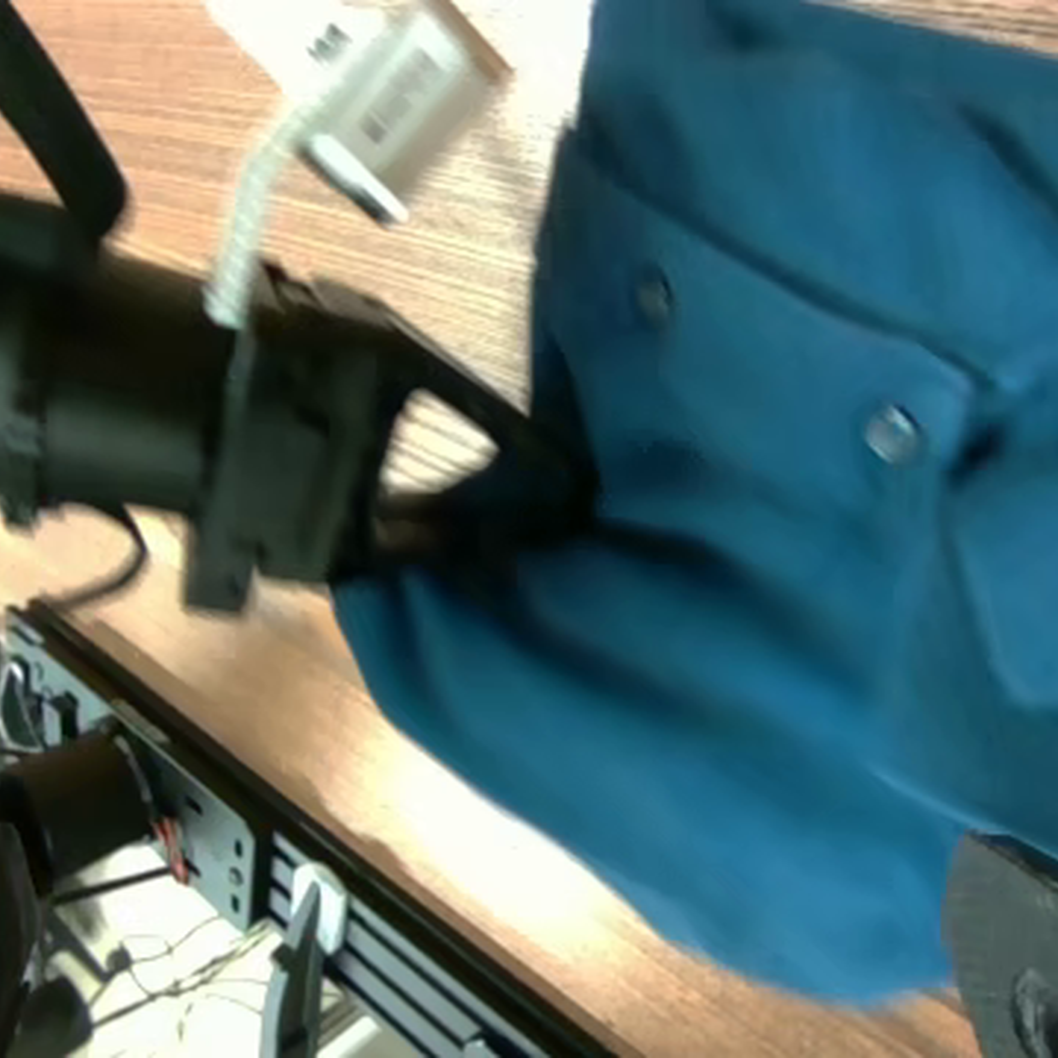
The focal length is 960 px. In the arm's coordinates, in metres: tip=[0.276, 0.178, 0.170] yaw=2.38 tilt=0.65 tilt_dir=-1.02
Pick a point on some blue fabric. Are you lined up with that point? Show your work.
Blue fabric: at (853, 656)
Spot straight below the gripper: (918, 535)
Gap right in the image ~ -0.010 m
Gap up in the image ~ -0.032 m
Image right, in the arm's axes = (cos(yaw), sin(yaw)) = (cos(2.38), sin(2.38)) = (-0.724, 0.690)
Image up, in the arm's axes = (-sin(yaw), cos(yaw)) = (-0.690, -0.724)
Move = gap right * image right + gap up * image up = -0.010 * (-0.724, 0.690) + (-0.032) * (-0.690, -0.724) = (0.029, 0.016) m
New position = tip + move = (0.276, 0.178) + (0.029, 0.016) = (0.305, 0.194) m
Distance to move = sqrt(0.029**2 + 0.016**2) = 0.033 m
Lined up (within 0.02 m)? 0.033 >= 0.02, so no
